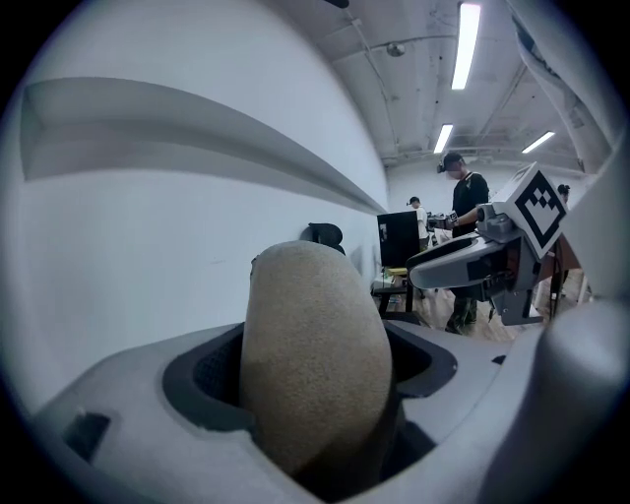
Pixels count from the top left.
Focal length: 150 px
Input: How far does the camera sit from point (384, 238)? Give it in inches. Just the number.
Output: 49.5
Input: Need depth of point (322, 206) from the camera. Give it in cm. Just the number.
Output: 102.6
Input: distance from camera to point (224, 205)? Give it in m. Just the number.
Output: 0.449
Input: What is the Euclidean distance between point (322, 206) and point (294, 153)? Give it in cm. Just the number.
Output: 46.0
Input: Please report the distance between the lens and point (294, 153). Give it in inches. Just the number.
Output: 24.1
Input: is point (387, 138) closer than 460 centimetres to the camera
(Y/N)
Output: Y
